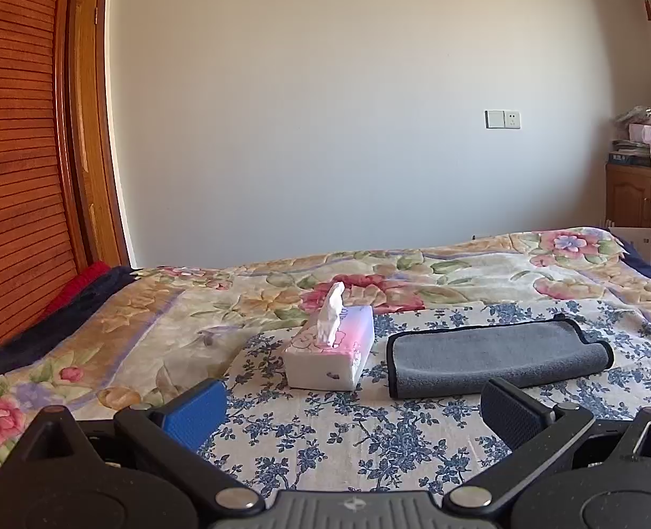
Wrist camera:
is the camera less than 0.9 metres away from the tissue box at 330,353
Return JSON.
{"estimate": true}
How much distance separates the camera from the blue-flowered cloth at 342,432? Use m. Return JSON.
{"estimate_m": 0.389}
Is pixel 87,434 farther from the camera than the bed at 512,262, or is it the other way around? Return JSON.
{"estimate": "bed at 512,262"}
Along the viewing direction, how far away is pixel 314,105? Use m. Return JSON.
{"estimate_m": 1.688}
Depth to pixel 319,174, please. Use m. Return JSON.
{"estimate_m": 1.773}
